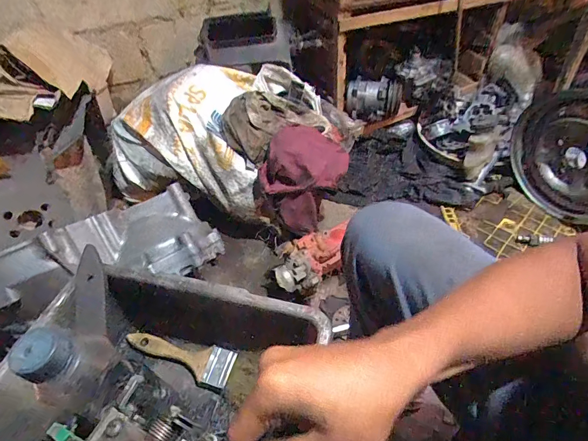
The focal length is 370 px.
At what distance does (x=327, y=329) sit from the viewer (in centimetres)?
35.4

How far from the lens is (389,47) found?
1285mm

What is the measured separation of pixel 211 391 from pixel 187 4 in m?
1.16

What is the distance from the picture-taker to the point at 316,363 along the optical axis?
230mm

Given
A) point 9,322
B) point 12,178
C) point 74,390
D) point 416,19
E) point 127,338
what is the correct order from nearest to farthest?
point 74,390
point 127,338
point 9,322
point 12,178
point 416,19

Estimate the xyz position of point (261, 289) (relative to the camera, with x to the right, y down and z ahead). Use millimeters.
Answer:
(-85, 180, 951)

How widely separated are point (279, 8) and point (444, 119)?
2.157ft

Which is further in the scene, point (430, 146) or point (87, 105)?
point (430, 146)

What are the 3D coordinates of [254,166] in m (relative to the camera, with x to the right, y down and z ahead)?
(-0.096, -0.132, 0.901)

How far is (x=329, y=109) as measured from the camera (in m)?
1.17

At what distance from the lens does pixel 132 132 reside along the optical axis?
1.00m

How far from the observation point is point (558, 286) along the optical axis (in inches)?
12.20

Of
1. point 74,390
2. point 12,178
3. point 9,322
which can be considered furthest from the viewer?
point 12,178

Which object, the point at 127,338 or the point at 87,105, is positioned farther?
the point at 87,105

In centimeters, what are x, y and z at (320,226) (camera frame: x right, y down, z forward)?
(8.2, 1.9, 112.1)

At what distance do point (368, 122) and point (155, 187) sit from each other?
2.459 ft

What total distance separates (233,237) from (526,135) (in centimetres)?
96.8

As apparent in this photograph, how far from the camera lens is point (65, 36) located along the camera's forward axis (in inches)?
42.77

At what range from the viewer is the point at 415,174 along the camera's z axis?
1.15m

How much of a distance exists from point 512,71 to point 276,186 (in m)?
1.01

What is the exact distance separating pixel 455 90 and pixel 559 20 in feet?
1.50

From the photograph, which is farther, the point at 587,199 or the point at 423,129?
the point at 423,129

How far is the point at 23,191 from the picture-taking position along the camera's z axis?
923 millimetres
